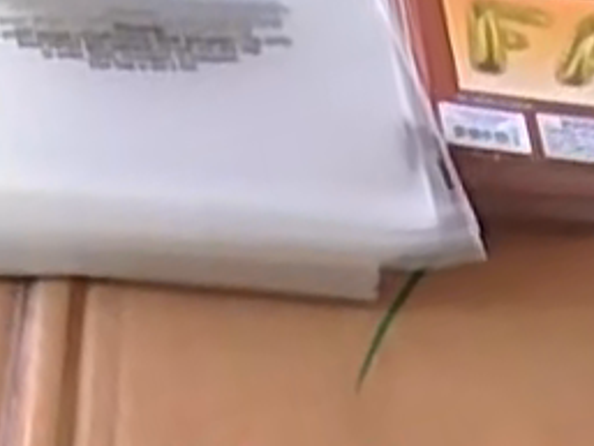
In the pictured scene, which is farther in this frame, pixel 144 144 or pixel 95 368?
pixel 144 144

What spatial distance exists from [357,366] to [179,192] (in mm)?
86

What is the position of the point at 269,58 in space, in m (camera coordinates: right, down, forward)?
(-0.011, -0.062, 0.564)

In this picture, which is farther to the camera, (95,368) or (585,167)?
(585,167)

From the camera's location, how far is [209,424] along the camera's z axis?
0.461 meters

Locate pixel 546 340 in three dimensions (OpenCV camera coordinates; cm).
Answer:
(8.4, 4.0, 51.1)

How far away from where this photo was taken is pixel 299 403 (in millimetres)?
473

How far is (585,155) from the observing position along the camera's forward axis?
0.539 m

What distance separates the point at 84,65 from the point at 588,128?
0.186 metres

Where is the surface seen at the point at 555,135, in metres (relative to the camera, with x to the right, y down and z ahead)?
(0.093, -0.032, 0.548)

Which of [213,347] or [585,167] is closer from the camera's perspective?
[213,347]

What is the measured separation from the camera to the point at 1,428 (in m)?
0.450

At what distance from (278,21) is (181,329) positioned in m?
0.153

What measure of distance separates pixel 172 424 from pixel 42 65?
15.7 cm

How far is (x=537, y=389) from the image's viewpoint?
1.618ft

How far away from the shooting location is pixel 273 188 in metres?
0.515

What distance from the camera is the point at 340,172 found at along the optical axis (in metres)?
0.523

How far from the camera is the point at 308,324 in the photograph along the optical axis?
0.499 m

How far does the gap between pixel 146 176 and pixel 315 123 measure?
68 mm

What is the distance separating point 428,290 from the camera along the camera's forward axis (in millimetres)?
517

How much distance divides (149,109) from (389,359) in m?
0.128
